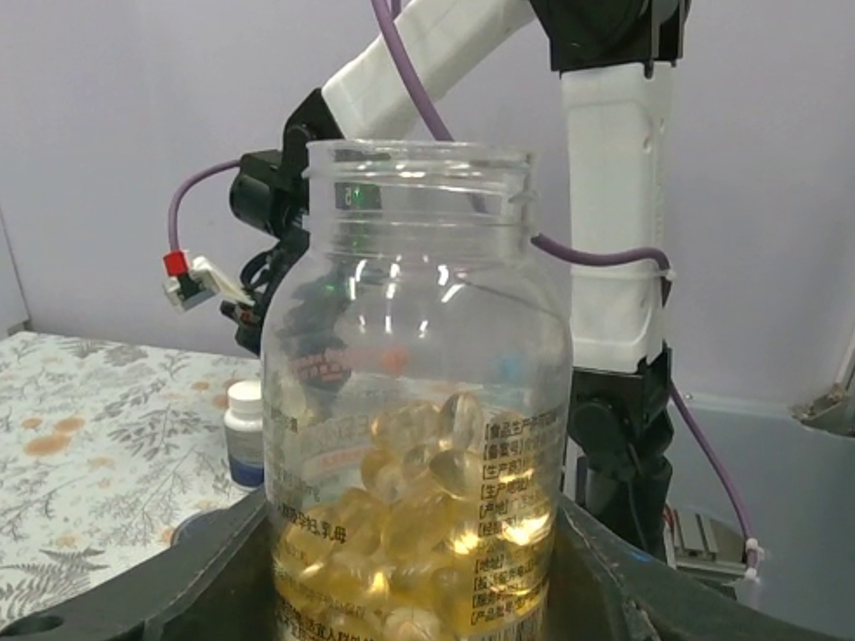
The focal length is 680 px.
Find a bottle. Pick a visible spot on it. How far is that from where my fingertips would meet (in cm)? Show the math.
Where the fingertips would meet: pixel (411, 498), depth: about 14.9 cm
Bottle: pixel (417, 339), depth: about 9.2 cm
Ahead = object depth - fingertip depth = 9.2 - 14.9 = -5.7 cm
Right of the fingertips: about 0.1 cm
Down from the fingertips: about -2.8 cm
Straight-line distance = sqrt(ahead^2 + right^2 + down^2) = sqrt((-5.7)^2 + 0.1^2 + (-2.8)^2) = 6.4 cm
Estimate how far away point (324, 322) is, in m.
0.095
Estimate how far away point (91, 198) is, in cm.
83.7
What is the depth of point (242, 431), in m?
0.556
